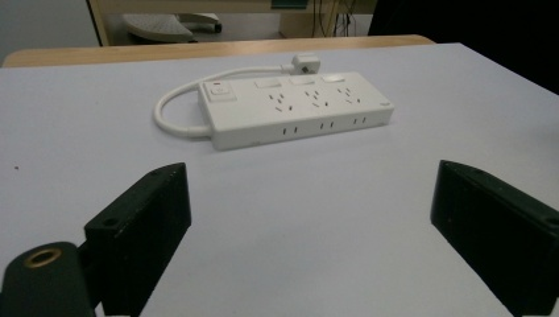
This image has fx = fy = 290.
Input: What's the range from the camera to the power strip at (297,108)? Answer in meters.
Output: That's 0.303m.
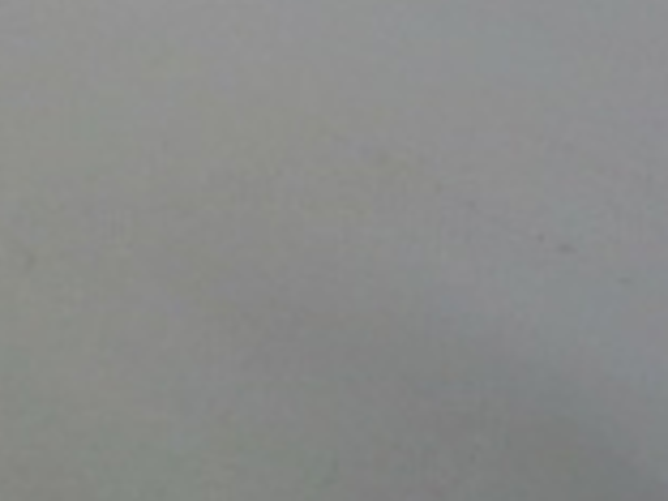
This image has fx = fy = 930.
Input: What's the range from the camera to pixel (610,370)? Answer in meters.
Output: That's 0.194m.
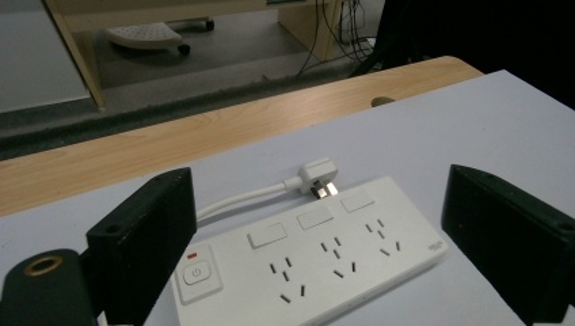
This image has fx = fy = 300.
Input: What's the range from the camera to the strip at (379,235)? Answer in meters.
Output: That's 0.245m.
